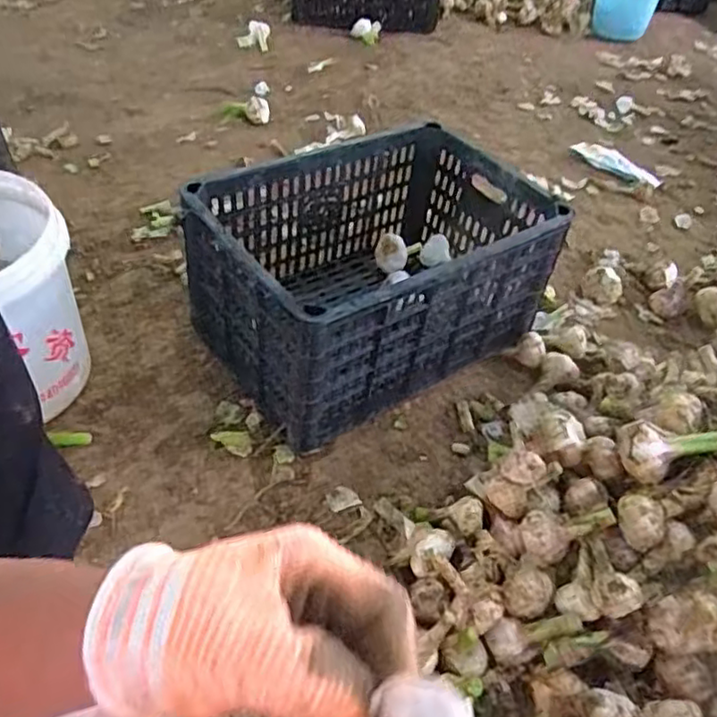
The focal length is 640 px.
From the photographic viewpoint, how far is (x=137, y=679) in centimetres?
20.8

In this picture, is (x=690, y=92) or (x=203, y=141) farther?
(x=690, y=92)

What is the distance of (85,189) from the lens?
1.237 meters

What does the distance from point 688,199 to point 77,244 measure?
124.4cm

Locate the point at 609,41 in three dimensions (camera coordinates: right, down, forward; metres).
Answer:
(0.858, -1.084, 2.206)

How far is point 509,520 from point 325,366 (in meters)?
0.273

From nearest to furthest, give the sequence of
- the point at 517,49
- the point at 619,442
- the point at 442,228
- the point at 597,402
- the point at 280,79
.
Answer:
the point at 619,442 < the point at 597,402 < the point at 442,228 < the point at 280,79 < the point at 517,49

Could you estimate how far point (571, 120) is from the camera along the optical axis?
1646 mm

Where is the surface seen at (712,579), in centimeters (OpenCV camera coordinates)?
(33.8, 21.1, 61.4)

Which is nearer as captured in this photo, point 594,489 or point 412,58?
point 594,489

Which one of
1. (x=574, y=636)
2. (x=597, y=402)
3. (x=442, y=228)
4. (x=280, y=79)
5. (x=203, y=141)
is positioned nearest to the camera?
(x=574, y=636)

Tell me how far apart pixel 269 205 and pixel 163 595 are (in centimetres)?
74.3

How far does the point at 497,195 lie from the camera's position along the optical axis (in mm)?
960

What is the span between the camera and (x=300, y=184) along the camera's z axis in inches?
35.92

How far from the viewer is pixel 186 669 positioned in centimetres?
20.2

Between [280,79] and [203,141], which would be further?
[280,79]

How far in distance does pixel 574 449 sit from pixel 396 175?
0.518m

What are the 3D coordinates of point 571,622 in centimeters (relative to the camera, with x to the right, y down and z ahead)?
(20.9, 25.9, 63.2)

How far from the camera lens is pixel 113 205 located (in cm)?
120.4

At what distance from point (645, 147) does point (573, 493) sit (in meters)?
1.188

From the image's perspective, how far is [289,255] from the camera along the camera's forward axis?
98.8cm

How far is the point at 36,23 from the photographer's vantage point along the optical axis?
6.468 feet

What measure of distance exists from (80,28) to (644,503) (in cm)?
190.9
